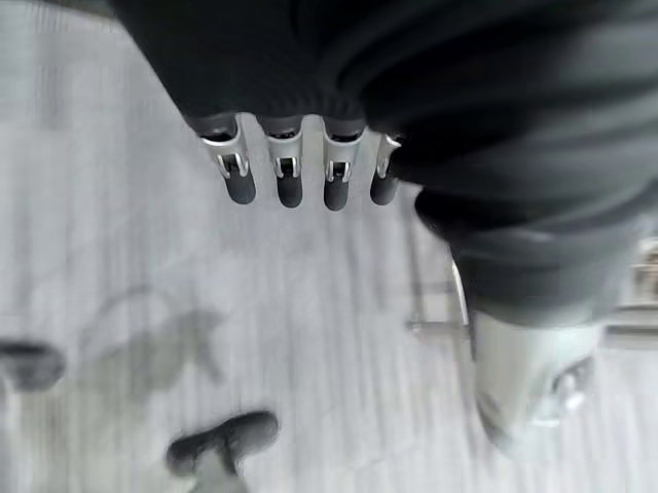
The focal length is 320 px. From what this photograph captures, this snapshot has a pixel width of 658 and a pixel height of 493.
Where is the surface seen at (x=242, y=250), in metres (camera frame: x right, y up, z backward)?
(-0.173, 0.027, -0.592)

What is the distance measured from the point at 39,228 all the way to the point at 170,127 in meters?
0.25

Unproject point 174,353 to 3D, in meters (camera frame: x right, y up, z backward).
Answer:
(-0.260, -0.143, -0.519)

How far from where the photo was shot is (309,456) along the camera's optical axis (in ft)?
1.99

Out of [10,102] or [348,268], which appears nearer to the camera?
[10,102]

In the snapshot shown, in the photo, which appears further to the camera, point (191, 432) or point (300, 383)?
point (300, 383)

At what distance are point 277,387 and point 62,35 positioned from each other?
676 mm

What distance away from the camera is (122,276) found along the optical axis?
1.634 ft

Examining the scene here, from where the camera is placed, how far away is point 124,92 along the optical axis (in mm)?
534

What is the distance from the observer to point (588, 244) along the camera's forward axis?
0.208 ft

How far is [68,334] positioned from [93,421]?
0.424ft

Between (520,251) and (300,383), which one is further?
(300,383)

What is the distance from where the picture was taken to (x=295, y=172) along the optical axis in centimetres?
18.4

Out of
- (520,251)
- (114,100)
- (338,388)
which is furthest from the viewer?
(338,388)

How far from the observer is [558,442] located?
3.420 ft

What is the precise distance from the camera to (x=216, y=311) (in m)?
0.56

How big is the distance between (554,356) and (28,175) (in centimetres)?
63.7

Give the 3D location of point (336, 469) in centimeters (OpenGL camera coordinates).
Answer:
(0.1, -40.0, -63.0)

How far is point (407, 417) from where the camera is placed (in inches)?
28.95

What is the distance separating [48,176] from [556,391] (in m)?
0.63

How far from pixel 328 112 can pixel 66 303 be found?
1.764 ft

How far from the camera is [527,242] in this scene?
0.217ft

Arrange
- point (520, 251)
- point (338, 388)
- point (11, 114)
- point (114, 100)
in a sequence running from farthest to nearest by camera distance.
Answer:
1. point (338, 388)
2. point (114, 100)
3. point (11, 114)
4. point (520, 251)
